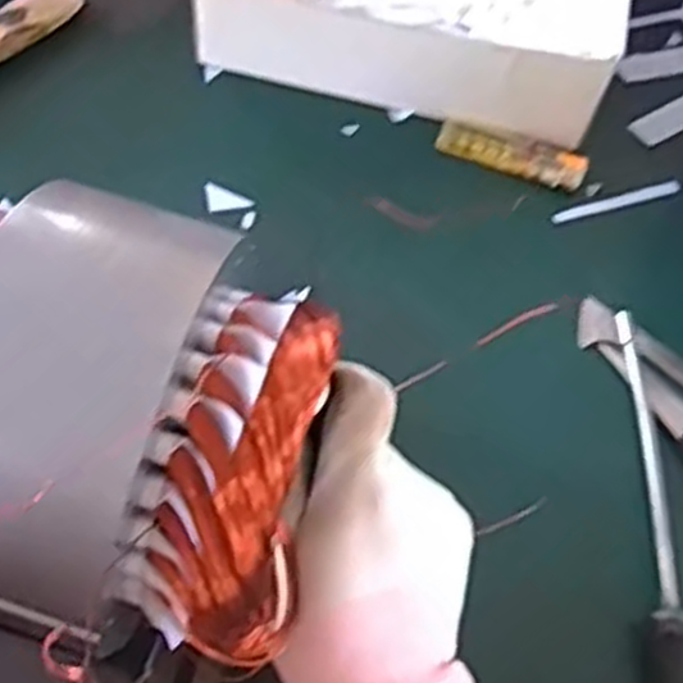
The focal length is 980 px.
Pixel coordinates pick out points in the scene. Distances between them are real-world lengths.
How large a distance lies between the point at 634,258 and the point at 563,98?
3.94 inches

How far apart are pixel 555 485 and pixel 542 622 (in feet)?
0.212

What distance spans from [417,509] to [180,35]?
1.160 ft

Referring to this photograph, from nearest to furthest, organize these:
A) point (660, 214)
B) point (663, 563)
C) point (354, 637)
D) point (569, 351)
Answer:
point (354, 637), point (663, 563), point (569, 351), point (660, 214)

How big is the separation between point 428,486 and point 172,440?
4.75 inches

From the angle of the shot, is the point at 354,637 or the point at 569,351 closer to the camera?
the point at 354,637

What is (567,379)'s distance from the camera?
51.6cm

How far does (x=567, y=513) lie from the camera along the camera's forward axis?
48.3 centimetres

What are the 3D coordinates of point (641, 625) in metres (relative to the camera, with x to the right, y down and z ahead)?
(0.132, 0.124, 0.458)

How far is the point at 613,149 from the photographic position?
0.588 meters

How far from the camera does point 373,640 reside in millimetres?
361

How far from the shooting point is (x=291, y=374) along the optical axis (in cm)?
31.9

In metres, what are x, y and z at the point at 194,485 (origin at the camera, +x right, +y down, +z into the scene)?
(-0.046, 0.043, 0.307)

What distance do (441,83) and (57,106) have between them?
234 mm

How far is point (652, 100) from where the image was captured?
61.1cm

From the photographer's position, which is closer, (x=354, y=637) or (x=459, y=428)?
(x=354, y=637)

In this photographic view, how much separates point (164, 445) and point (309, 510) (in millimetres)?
79

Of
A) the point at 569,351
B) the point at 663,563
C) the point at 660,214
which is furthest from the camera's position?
the point at 660,214

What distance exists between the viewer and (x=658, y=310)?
0.560m

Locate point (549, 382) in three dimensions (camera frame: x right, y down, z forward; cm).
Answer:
(10.6, 2.0, 51.5)

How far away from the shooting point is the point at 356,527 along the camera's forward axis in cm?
36.1

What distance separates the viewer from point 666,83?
0.619 meters

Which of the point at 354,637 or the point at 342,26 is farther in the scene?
the point at 342,26
